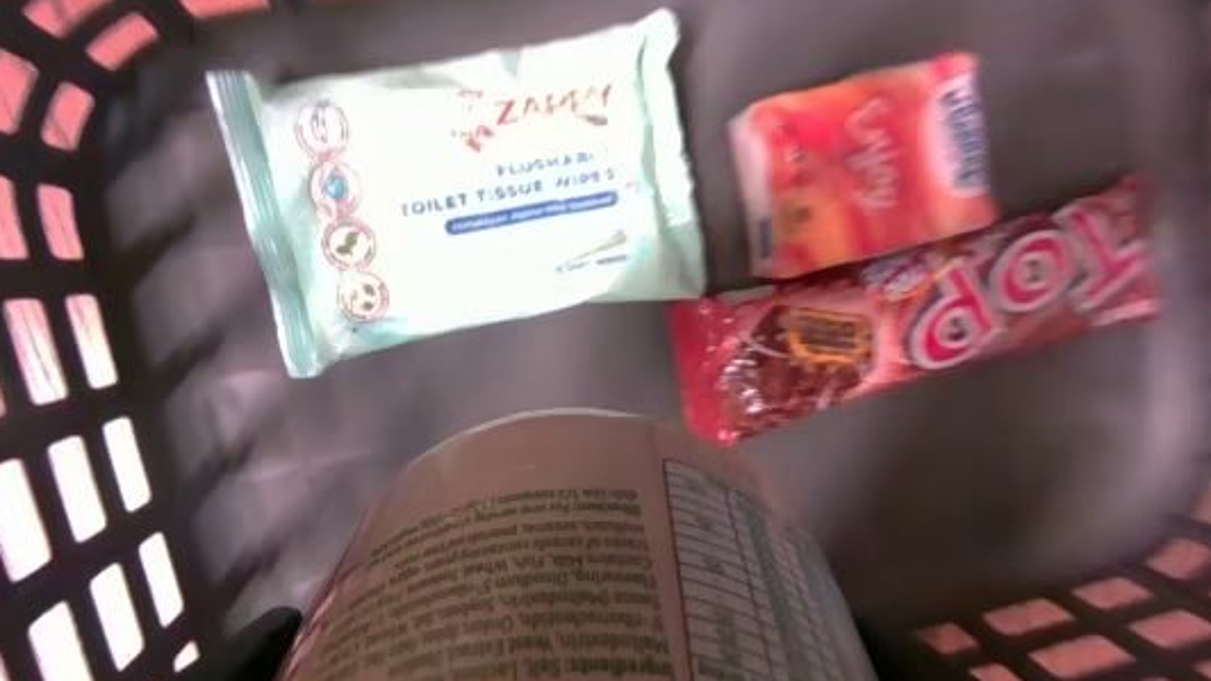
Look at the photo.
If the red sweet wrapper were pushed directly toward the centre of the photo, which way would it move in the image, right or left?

left

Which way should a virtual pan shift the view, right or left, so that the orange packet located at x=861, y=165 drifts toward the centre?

right

